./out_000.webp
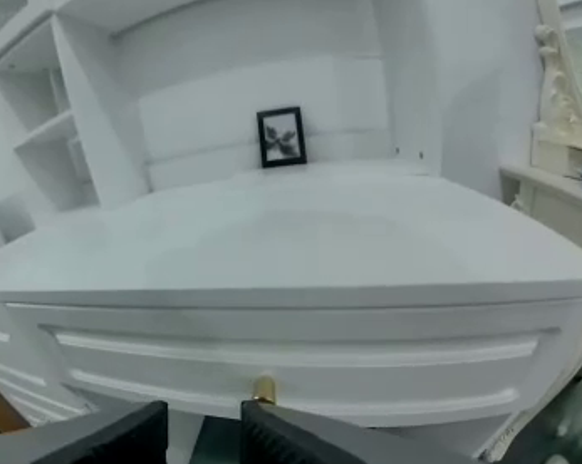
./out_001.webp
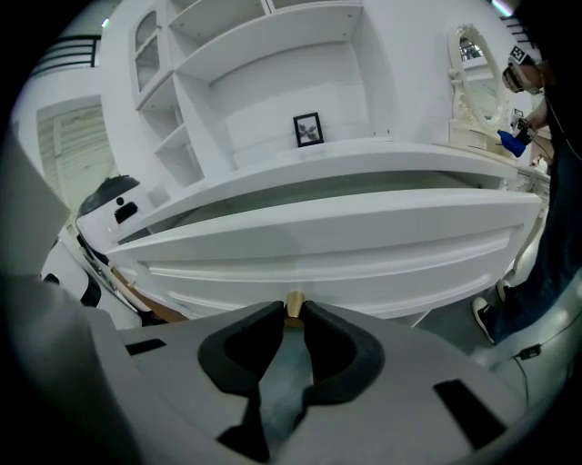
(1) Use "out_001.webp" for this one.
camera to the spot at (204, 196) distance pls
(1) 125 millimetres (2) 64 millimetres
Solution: (1) 125 millimetres
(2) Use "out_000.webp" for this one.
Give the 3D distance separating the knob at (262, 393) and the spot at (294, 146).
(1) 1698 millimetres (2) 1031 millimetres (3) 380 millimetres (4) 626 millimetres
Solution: (4) 626 millimetres
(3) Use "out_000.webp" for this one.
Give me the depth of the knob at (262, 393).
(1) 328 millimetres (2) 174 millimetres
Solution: (2) 174 millimetres
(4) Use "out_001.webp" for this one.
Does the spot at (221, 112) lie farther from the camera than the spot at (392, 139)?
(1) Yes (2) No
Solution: (1) Yes
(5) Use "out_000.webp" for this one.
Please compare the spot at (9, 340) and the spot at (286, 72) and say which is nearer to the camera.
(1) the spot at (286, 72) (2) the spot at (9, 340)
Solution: (2) the spot at (9, 340)
